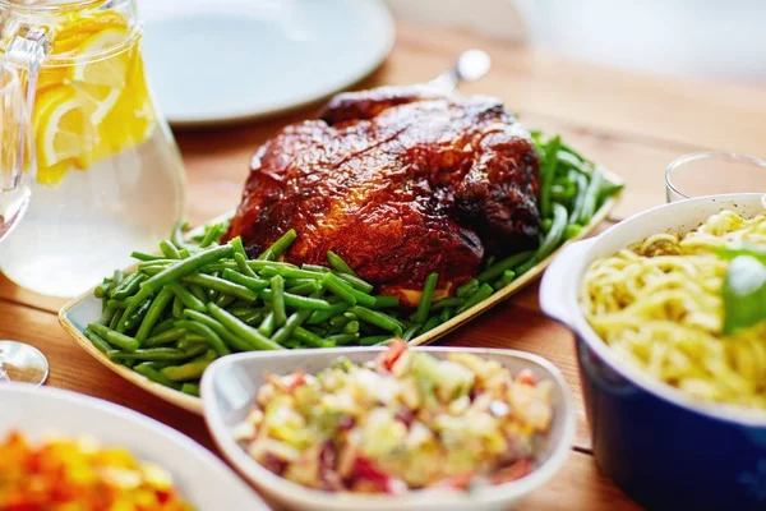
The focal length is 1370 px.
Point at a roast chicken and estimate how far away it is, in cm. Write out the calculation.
Pixel: (397, 188)
Edges: (244, 196), (538, 180)
Span in pixels = sqrt((538 - 244)^2 + (196 - 180)^2) = 294 px
True span: about 19.4 cm
Depth = focal length * true span / span in pixels = 1370 * 19.4 / 294 = 90.4 cm
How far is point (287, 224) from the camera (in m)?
0.89
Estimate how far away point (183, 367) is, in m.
0.81
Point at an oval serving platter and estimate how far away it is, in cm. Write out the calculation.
Pixel: (90, 313)
Edges: (90, 351), (614, 206)
Span in pixels = sqrt((614 - 90)^2 + (351 - 206)^2) = 544 px
True span: about 33.9 cm
Depth = focal length * true span / span in pixels = 1370 * 33.9 / 544 = 85.4 cm
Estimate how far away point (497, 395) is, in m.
0.72
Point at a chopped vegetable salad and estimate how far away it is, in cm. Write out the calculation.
Pixel: (398, 423)
Edges: (235, 431), (552, 418)
Span in pixels = sqrt((552 - 235)^2 + (431 - 418)^2) = 317 px
True span: about 16.2 cm
Depth = focal length * true span / span in pixels = 1370 * 16.2 / 317 = 70.0 cm
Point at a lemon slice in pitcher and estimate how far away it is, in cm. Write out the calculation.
Pixel: (60, 134)
Edges: (56, 182), (61, 86)
Span in pixels = sqrt((61 - 56)^2 + (182 - 86)^2) = 96 px
True span: about 6.2 cm
Depth = focal length * true span / span in pixels = 1370 * 6.2 / 96 = 88.5 cm
